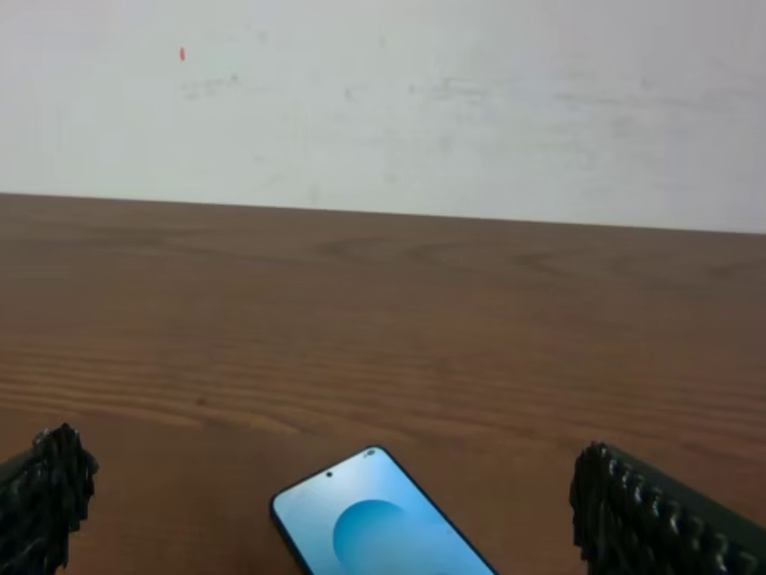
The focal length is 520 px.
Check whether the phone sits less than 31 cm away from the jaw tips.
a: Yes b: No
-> a
